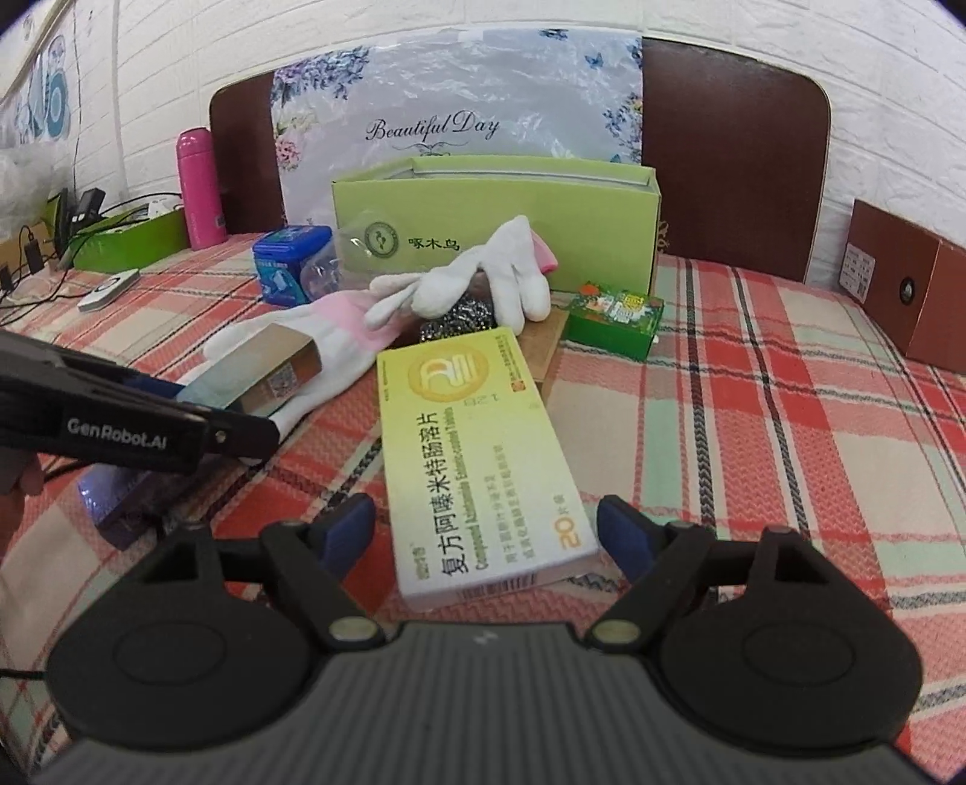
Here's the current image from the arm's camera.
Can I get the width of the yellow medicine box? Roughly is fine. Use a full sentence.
Measured across, the yellow medicine box comes to 59 mm.
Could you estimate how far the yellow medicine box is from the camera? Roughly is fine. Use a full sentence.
The yellow medicine box appears at a camera distance of 145 mm.
